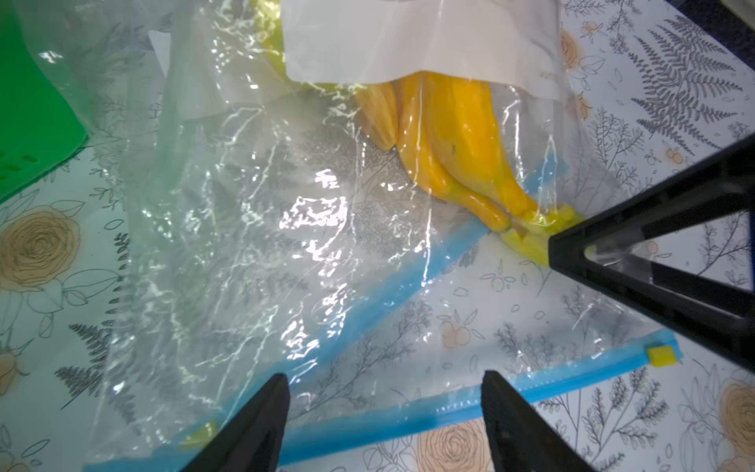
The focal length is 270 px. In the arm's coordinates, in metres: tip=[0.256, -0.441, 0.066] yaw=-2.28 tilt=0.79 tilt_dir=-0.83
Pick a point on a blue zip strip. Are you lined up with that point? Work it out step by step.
Blue zip strip: pixel (420, 415)
Going straight down, the gripper lands at: (370, 364)
Error right in the picture ≈ 0.027 m
Error up in the picture ≈ -0.023 m
Picture right, in the arm's axes = (cos(yaw), sin(yaw)) = (cos(-2.28), sin(-2.28)) = (-0.651, -0.759)
Picture up, in the arm's axes = (-sin(yaw), cos(yaw)) = (0.759, -0.651)
Move = error right × picture right + error up × picture up = 0.027 × (-0.651, -0.759) + (-0.023) × (0.759, -0.651) = (-0.035, -0.006) m
New position = tip + move = (0.256, -0.441) + (-0.035, -0.006) = (0.221, -0.447) m
Distance to move = √((-0.035)² + (-0.006)²) = 0.036 m
Lined up (within 0.02 m)? 0.036 ≥ 0.02, so no
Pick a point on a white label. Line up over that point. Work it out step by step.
White label: pixel (491, 45)
Going straight down, the gripper lands at: (370, 364)
Error right in the picture ≈ 0.045 m
Error up in the picture ≈ 0.128 m
Picture right, in the arm's axes = (cos(yaw), sin(yaw)) = (cos(-2.28), sin(-2.28)) = (-0.651, -0.759)
Picture up, in the arm's axes = (-sin(yaw), cos(yaw)) = (0.759, -0.651)
Move = error right × picture right + error up × picture up = 0.045 × (-0.651, -0.759) + 0.128 × (0.759, -0.651) = (0.068, -0.117) m
New position = tip + move = (0.256, -0.441) + (0.068, -0.117) = (0.324, -0.558) m
Distance to move = √(0.068² + (-0.117)²) = 0.135 m
Lined up to begin with (within 0.02 m)? 0.135 ≥ 0.02, so no
